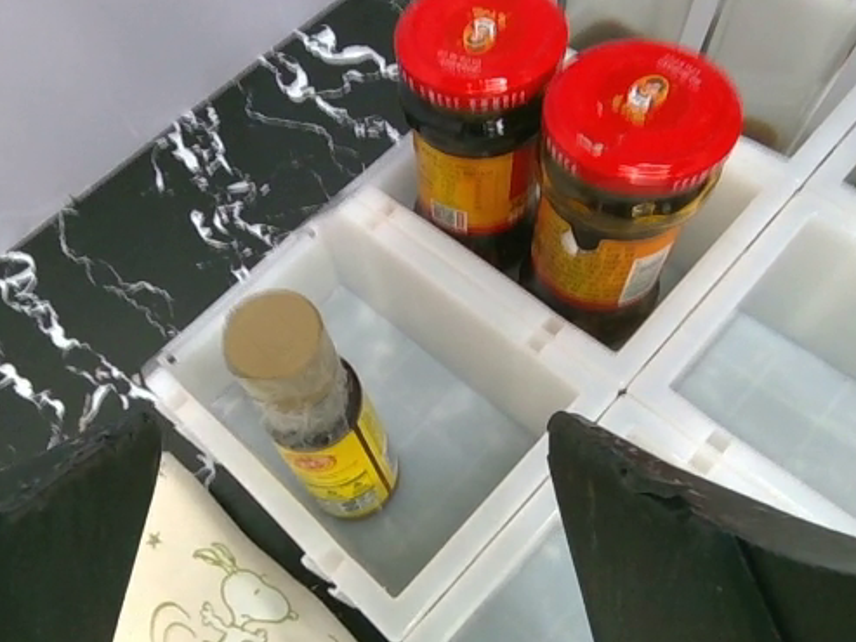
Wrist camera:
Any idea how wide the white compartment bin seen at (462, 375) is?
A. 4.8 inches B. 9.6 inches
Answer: A
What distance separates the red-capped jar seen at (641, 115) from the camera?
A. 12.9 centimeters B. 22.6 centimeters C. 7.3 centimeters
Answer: B
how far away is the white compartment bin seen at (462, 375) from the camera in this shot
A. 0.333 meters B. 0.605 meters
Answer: A
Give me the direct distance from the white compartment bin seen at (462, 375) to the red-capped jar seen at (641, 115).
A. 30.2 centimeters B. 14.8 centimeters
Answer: B
